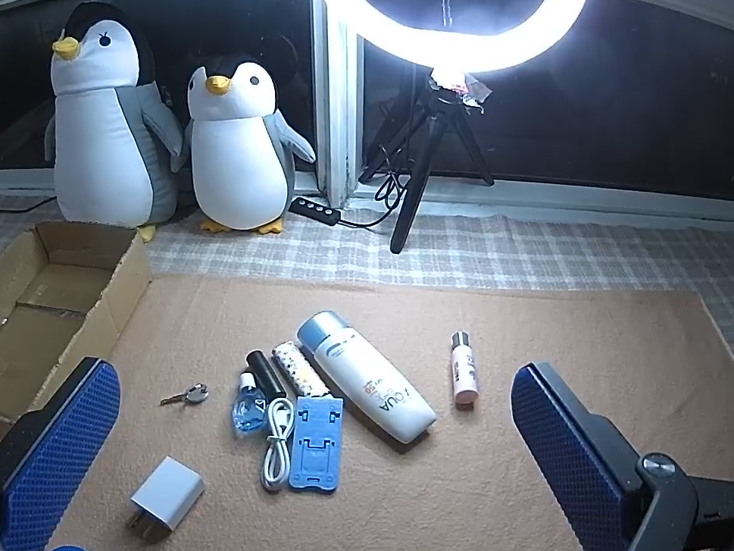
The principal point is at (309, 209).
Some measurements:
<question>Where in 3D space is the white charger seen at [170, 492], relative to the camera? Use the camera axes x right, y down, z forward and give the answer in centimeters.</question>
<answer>[-10.4, 19.1, 28.7]</answer>
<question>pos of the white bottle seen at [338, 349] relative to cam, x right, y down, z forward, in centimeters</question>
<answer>[2.1, 10.5, 39.4]</answer>
